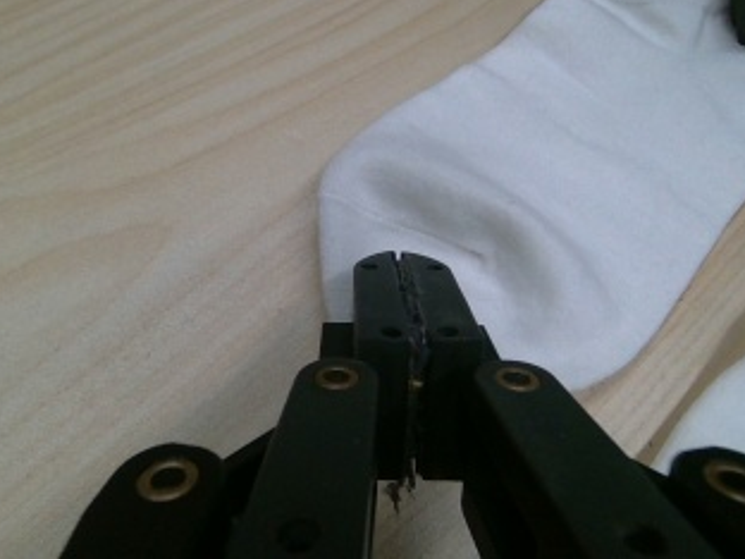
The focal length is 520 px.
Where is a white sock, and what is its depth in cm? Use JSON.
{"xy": [562, 170], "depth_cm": 13.9}
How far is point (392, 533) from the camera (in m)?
0.095
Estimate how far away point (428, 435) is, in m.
0.075
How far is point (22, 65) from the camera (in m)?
0.136
